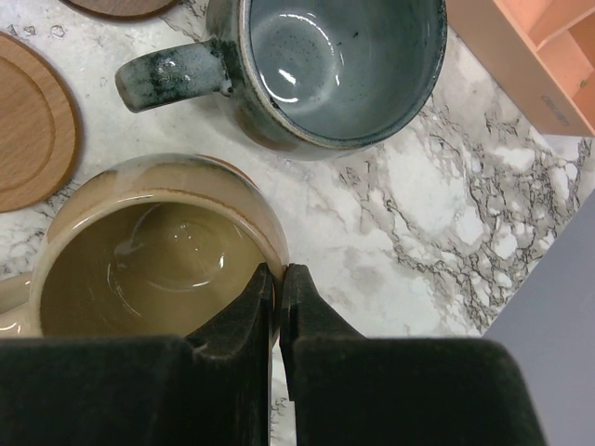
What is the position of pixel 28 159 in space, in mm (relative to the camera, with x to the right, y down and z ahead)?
(-138, -33, 184)

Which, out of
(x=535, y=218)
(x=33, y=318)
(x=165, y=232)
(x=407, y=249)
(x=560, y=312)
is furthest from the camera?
(x=560, y=312)

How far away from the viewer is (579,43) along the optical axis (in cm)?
26.1

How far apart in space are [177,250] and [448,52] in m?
0.21

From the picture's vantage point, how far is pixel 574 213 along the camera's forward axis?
313 mm

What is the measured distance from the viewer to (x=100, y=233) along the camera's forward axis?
14.8 centimetres

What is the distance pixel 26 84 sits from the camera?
0.576 feet

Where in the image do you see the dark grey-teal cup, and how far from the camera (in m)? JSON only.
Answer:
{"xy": [339, 65], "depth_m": 0.205}

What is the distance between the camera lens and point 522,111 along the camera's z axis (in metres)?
0.26

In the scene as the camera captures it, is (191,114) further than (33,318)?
Yes

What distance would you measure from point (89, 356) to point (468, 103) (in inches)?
10.89

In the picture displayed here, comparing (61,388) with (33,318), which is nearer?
(61,388)

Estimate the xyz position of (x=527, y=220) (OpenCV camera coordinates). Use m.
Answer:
(0.188, -0.003, 0.299)

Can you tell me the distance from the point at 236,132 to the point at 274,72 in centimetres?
4.1

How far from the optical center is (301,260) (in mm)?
251

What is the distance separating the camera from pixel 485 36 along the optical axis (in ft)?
0.72

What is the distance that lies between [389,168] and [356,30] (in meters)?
0.09

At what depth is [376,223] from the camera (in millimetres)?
259
